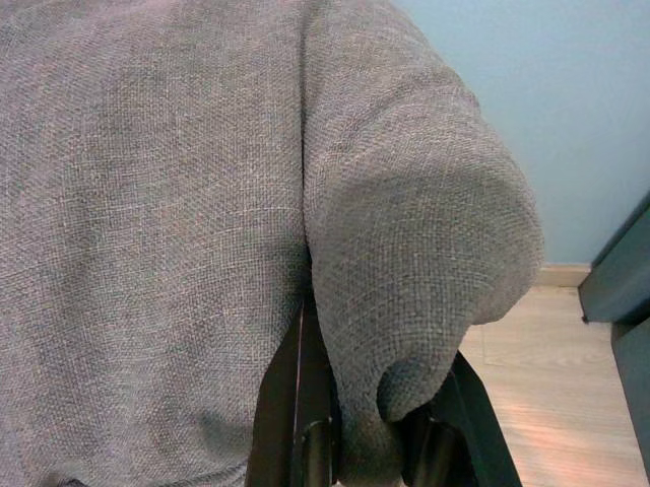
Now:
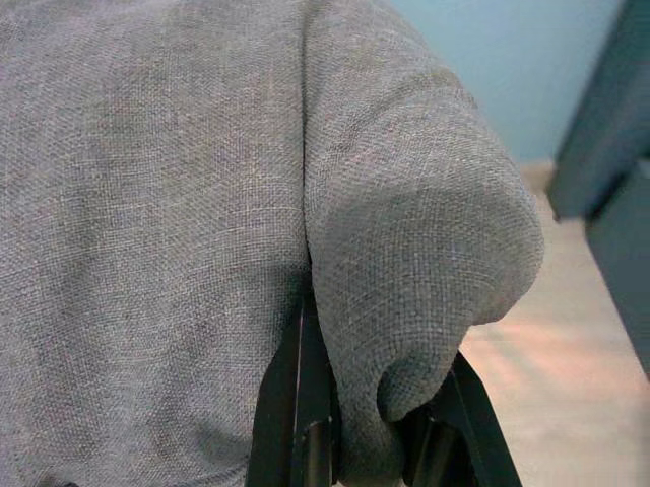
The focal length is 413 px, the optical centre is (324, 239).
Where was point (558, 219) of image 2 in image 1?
[585, 320]
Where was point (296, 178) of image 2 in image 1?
moved
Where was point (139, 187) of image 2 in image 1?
moved
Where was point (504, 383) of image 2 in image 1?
hidden
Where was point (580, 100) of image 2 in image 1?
[626, 223]
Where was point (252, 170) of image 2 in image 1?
moved
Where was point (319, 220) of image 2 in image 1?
moved
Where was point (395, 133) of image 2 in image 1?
moved
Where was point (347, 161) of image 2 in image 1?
moved
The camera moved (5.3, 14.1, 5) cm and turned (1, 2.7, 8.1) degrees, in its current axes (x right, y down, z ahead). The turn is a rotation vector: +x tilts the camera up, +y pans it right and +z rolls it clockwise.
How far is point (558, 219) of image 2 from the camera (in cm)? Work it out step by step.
In image 1: (585, 320)
Lens distortion: small
Without the rotation = (585, 320) rotated by (-1, -2.7, -8.1) degrees = (568, 290)
Parallax in y = 290 - 219 = 71 px
Pixels from centre = 290 - 239 = 51 px
Depth = (focal length × move down - pixels from centre × move ahead) / parallax = (413 × 14.1 - 51 × 5) / 71 = (5823.3 - 255) / 71 = 5568.3 / 71 = 78.4 cm
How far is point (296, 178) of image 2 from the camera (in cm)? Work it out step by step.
In image 1: it moved, so can't triangulate
Depth by eye ≈ 9.6 cm
